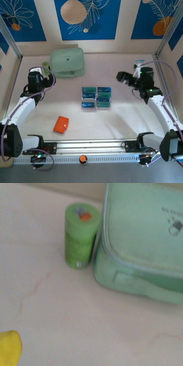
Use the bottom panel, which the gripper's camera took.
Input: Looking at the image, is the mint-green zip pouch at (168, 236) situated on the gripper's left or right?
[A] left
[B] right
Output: B
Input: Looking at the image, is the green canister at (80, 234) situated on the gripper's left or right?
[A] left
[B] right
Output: A
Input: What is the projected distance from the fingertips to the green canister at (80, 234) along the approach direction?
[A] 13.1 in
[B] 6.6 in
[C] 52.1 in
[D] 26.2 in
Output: B
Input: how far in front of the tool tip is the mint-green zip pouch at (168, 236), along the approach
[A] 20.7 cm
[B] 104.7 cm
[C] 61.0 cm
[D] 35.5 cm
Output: A
